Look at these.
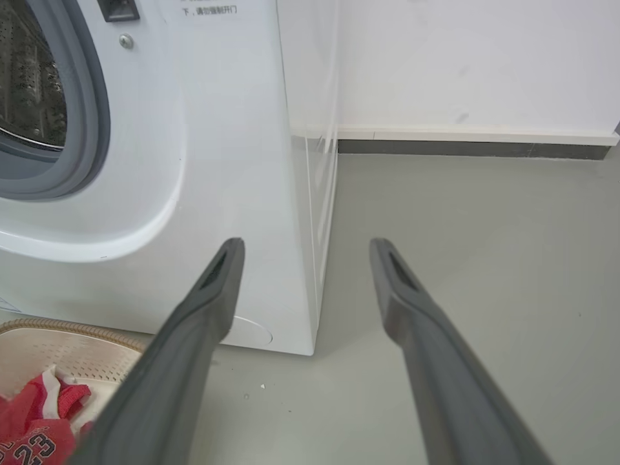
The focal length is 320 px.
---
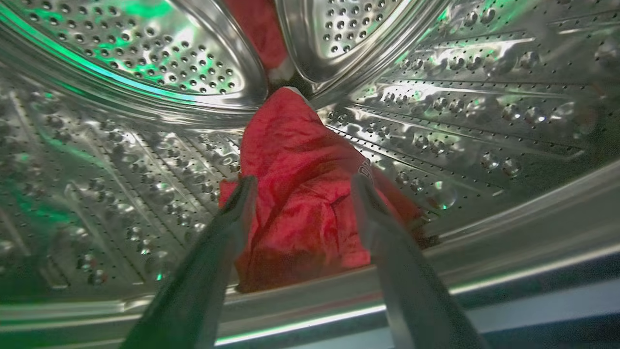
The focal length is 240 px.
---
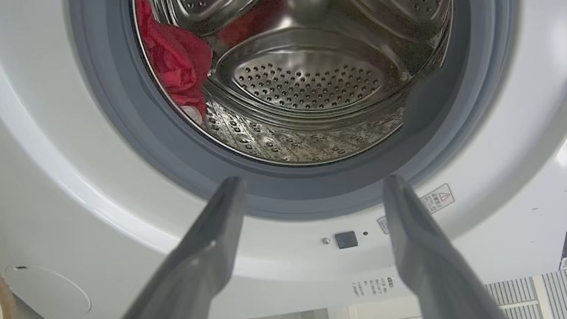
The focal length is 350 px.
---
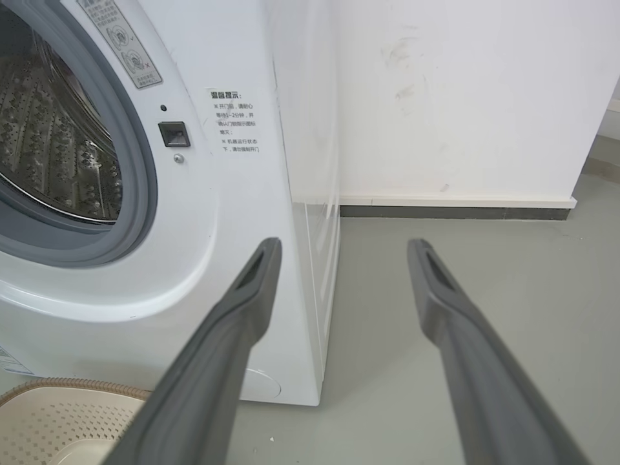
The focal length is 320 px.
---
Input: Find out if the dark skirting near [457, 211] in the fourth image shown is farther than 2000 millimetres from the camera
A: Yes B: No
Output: B
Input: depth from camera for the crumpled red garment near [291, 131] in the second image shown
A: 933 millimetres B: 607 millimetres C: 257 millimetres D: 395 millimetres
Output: C
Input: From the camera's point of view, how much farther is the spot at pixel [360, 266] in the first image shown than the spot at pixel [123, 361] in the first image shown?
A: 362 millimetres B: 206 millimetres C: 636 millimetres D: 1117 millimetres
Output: B
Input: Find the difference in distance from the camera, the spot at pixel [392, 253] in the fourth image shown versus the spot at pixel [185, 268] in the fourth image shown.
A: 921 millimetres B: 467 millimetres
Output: B
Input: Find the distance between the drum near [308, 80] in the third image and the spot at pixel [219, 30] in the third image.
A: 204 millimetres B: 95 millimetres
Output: A
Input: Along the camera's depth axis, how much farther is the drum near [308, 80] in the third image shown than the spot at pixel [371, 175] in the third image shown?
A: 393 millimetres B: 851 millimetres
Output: A
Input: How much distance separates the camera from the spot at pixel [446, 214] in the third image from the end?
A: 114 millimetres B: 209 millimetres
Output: B
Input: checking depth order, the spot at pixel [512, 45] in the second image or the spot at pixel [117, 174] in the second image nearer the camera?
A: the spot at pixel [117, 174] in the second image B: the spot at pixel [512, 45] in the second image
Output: B
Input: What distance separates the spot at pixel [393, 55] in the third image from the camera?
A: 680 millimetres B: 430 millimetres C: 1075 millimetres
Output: A
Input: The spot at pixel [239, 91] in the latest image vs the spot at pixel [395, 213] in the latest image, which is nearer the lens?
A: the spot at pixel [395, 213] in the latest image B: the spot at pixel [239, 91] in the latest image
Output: B
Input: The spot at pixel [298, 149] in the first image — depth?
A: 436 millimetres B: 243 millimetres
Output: B
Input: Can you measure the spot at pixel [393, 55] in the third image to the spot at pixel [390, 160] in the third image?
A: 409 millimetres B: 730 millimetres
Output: A
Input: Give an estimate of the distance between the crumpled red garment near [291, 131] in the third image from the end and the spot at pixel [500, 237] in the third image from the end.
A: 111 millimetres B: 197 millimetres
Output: B
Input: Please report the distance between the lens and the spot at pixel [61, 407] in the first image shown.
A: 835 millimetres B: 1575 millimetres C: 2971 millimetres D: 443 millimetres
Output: D
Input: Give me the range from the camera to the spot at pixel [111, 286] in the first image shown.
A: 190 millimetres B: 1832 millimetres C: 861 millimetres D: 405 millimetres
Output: D
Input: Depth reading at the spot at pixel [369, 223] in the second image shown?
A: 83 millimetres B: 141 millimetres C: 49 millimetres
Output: A
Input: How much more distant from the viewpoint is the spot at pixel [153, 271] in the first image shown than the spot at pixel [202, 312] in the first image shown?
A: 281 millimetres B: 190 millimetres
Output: A
